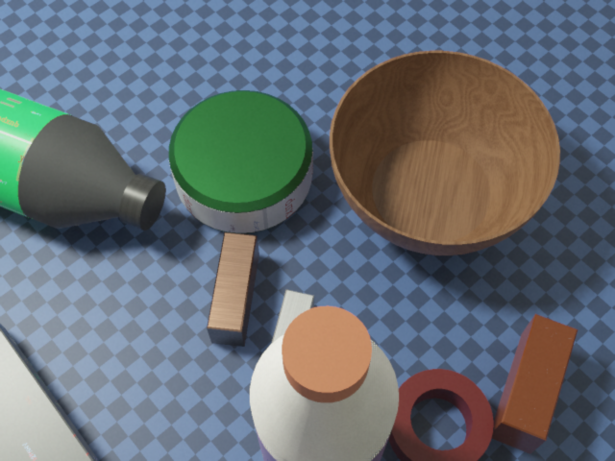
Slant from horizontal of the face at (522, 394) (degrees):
0
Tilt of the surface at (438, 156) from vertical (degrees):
90
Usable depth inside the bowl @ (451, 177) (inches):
2.1
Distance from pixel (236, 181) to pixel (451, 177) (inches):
5.2
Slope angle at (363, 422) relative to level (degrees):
66
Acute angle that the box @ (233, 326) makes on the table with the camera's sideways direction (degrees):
83
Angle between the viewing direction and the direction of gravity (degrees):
27
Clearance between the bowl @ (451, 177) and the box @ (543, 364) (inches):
1.7
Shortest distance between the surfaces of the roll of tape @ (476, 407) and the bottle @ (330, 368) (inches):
0.3
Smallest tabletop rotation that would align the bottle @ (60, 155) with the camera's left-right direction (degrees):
23
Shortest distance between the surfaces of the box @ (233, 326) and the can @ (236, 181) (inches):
0.4
